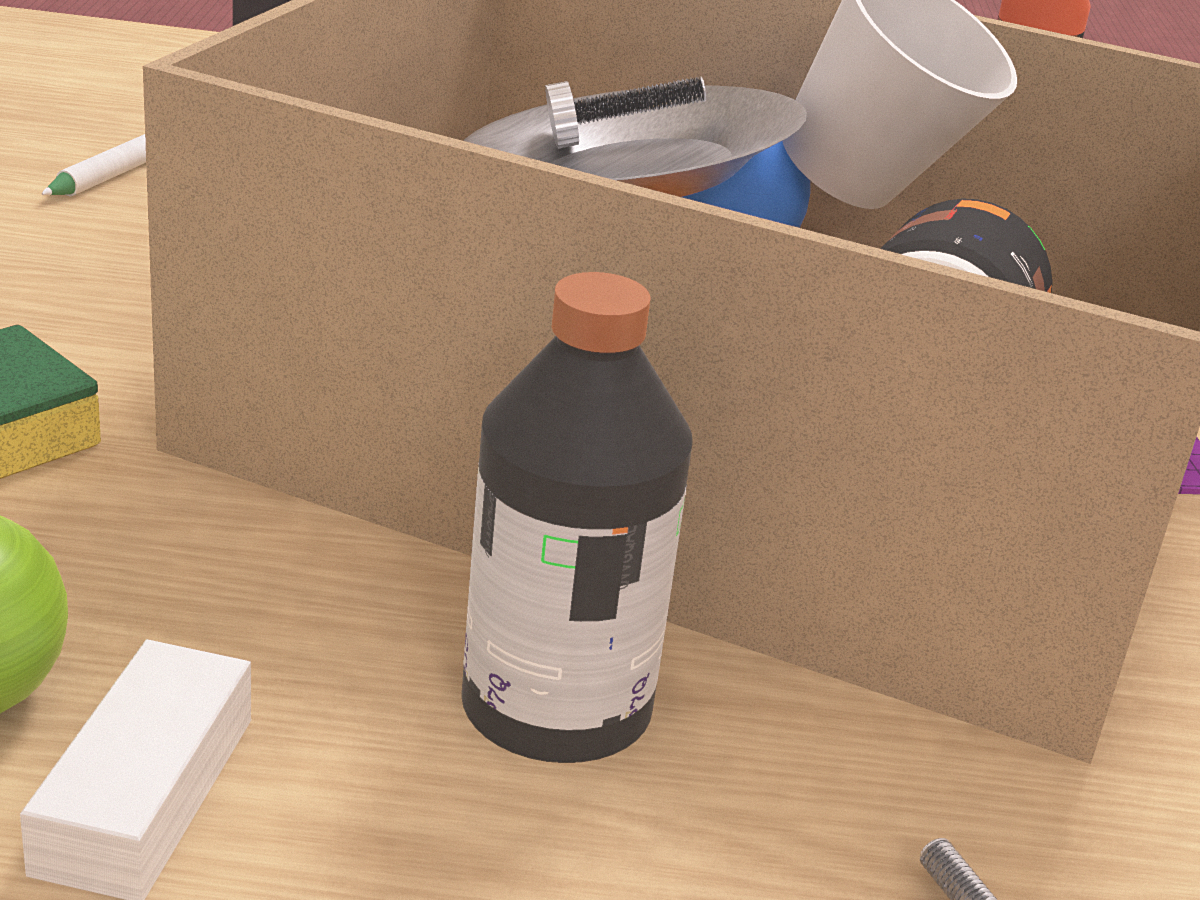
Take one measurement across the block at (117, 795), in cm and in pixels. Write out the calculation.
Real size ≈ 9.1 cm
Edges: (65, 885), (203, 652)
Apparent size = √((203 − 65)² + (885 − 652)²) = 271 px
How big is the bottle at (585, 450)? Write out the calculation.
Real size ≈ 17.0 cm
Edges: (554, 761), (603, 273)
Apparent size = √((603 − 554)² + (761 − 273)²) = 490 px
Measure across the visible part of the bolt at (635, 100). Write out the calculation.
Real size ≈ 7.3 cm
Edges: (549, 117), (704, 88)
Apparent size = √((704 − 549)² + (117 − 88)²) = 158 px
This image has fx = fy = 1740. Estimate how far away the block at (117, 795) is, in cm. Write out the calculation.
Distance from the camera = focal length × real size / apparent size = 1740 × 9.1 / 271 = 58.4 cm
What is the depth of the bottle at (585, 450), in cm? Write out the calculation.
Distance from the camera = focal length × real size / apparent size = 1740 × 17.0 / 490 = 60.4 cm
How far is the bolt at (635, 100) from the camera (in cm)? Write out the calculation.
Distance from the camera = focal length × real size / apparent size = 1740 × 7.3 / 158 = 80.4 cm
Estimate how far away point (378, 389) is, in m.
0.681
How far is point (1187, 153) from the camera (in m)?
0.807
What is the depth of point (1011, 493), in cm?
59.2
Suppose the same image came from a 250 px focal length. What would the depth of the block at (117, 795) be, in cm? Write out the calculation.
Distance from the camera = focal length × real size / apparent size = 250 × 9.1 / 271 = 8.4 cm
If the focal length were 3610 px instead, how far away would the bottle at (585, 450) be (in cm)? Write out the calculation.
Distance from the camera = focal length × real size / apparent size = 3610 × 17.0 / 490 = 125.2 cm
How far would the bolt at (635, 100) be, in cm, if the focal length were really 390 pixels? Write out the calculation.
Distance from the camera = focal length × real size / apparent size = 390 × 7.3 / 158 = 18.0 cm
